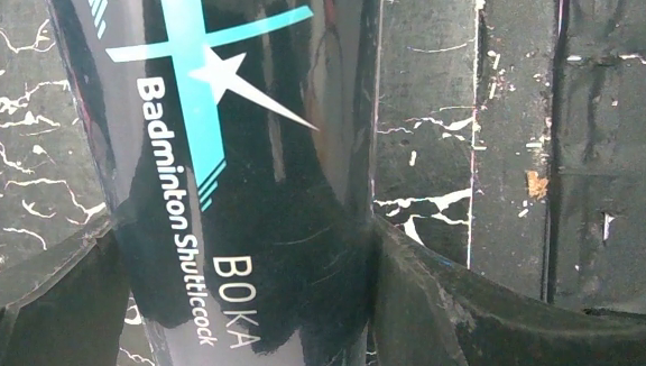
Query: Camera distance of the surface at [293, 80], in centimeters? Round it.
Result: about 8 centimeters
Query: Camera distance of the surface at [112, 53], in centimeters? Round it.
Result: about 7 centimeters
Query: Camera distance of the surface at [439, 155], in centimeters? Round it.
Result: about 24 centimeters
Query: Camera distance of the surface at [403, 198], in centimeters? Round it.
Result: about 25 centimeters
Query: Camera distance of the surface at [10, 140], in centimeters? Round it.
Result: about 29 centimeters
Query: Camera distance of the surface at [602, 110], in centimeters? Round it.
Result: about 23 centimeters
